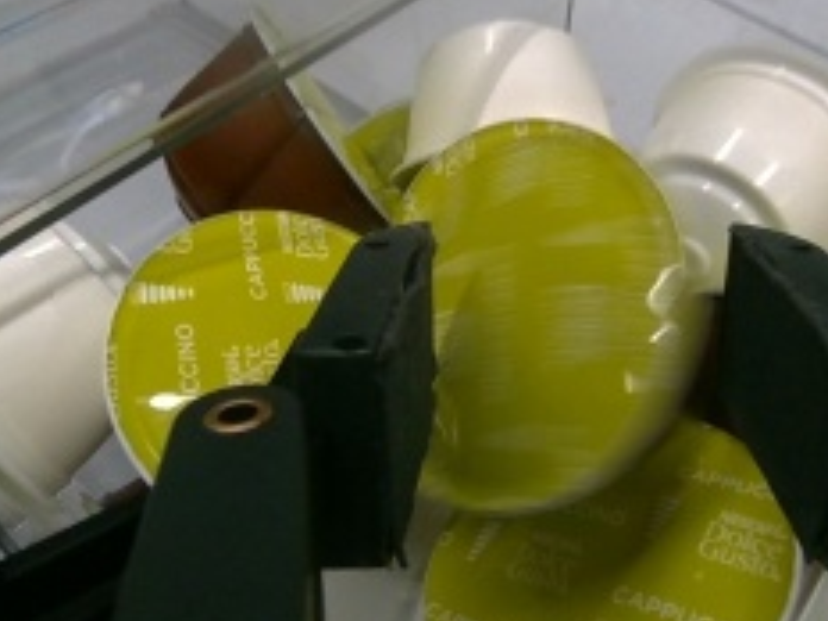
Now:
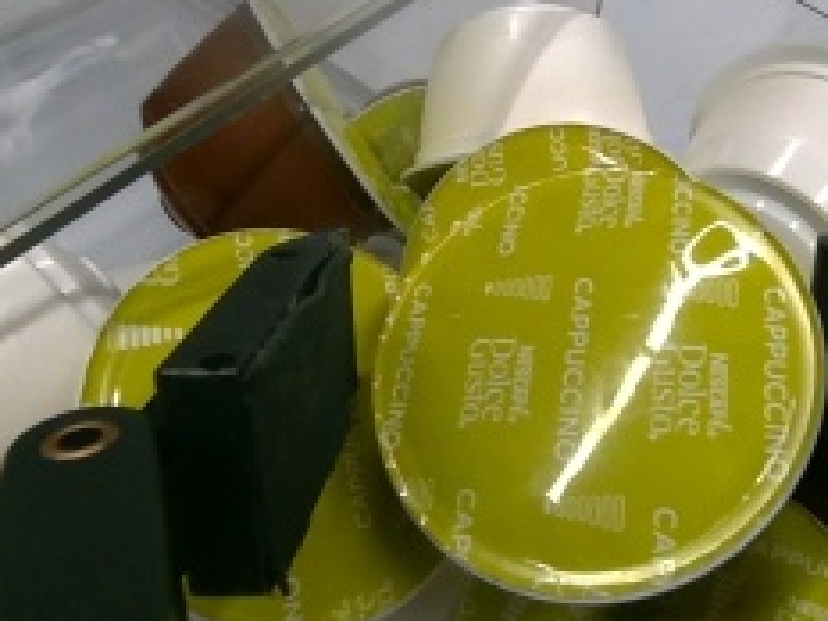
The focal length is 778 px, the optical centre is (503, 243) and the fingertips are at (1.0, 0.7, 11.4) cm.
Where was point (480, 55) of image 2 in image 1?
[458, 65]
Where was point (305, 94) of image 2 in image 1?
[299, 96]
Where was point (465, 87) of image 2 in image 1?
[444, 93]
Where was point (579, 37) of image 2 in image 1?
[545, 45]
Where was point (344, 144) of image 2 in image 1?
[338, 145]
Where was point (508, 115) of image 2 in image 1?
[480, 115]
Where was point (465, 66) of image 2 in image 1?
[445, 74]
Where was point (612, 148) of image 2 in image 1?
[569, 139]
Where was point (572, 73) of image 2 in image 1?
[538, 76]
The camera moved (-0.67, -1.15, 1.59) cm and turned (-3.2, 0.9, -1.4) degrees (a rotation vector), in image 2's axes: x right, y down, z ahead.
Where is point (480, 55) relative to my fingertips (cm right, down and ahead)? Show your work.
In image 1: (458, 65)
Lens distortion: small
Corrected for the turn = (458, 65) rotated by (3.2, -0.9, 1.4) degrees = (450, 17)
Shift in y = 17 - 55 = -38 px
Pixels from centre = 17 - 243 = -226 px
Depth = (focal length * move down - pixels from centre * move ahead) / shift = (778 * (-1.15) - (-226) * 1.59) / (-38) = (-894.7 - (-359.34)) / (-38) = -535.36 / (-38) = 14.1 cm
Right of the camera = (x - centre x) * depth / focal length = (480 - 503) * 14.1 / 778 = -0.4 cm
Down from the camera = (y - centre y) * depth / focal length = (55 - 243) * 14.1 / 778 = -3.4 cm
Offset = (right, down, depth) - fingertips = (-0.4, -3.4, 14.1) - (1.0, 0.7, 11.4) = (-1.4, -4.1, 2.7) cm
If I closed now, would that point be between the fingertips? no
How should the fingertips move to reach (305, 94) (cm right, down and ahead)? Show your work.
In image 1: (299, 96)
Lens distortion: small
Corrected for the turn = (299, 96) rotated by (3.2, -0.9, 1.4) degrees = (288, 45)
Shift in y = 45 - 94 = -49 px
Pixels from centre = 45 - 243 = -198 px
Depth = (focal length * move down - pixels from centre * move ahead) / shift = (778 * (-1.15) - (-198) * 1.59) / (-49) = (-894.7 - (-314.82)) / (-49) = -579.88 / (-49) = 11.8 cm
Right of the camera = (x - centre x) * depth / focal length = (305 - 503) * 11.8 / 778 = -3.0 cm
Down from the camera = (y - centre y) * depth / focal length = (94 - 243) * 11.8 / 778 = -2.3 cm
Offset = (right, down, depth) - fingertips = (-3.0, -2.3, 11.8) - (1.0, 0.7, 11.4) = (-4.0, -3.0, 0.4) cm
If I closed now, would that point be between the fingertips? no
